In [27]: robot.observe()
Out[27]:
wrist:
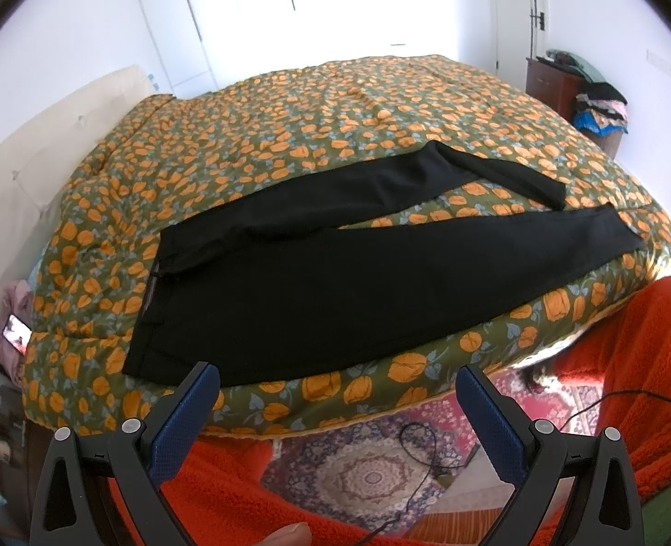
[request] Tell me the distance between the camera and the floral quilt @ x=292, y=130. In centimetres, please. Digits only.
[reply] 74.6
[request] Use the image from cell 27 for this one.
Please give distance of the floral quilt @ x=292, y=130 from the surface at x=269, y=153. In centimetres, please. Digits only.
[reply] 13.7
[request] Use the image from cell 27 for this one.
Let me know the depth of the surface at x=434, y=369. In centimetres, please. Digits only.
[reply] 27.6
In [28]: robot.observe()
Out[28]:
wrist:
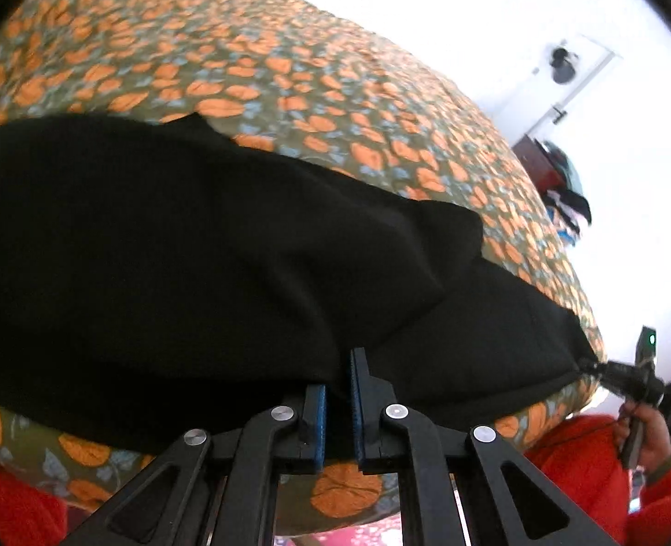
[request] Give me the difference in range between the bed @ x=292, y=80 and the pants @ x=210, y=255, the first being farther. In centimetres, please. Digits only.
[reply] 21.6
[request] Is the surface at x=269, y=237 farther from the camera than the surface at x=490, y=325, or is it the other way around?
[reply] surface at x=490, y=325
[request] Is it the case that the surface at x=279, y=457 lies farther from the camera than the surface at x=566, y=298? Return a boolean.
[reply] false
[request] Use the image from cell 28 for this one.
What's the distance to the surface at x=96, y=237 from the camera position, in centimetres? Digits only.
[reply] 12.1
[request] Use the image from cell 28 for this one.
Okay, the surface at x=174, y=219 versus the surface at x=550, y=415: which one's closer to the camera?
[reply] surface at x=174, y=219
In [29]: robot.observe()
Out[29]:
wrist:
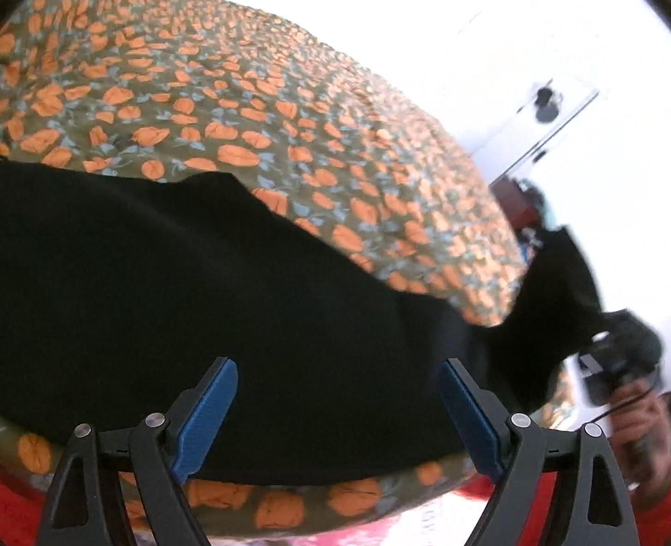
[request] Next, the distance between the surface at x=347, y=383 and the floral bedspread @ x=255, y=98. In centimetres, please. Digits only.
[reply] 46.6
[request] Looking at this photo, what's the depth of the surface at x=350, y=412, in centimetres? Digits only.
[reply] 19.9
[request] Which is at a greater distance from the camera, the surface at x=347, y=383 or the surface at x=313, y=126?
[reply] surface at x=313, y=126
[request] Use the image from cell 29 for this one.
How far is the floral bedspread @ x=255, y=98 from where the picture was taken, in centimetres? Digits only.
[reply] 41.8
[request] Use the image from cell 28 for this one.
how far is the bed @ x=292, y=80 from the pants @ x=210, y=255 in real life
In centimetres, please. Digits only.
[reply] 36.5
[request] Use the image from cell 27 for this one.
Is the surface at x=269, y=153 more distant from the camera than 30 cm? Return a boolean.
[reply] true
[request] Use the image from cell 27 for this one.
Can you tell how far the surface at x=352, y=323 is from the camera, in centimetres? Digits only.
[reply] 33.1
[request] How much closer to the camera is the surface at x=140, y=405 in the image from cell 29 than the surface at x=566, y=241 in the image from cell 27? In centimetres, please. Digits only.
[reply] 21.1
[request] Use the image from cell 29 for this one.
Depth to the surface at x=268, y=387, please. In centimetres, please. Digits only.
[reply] 17.8
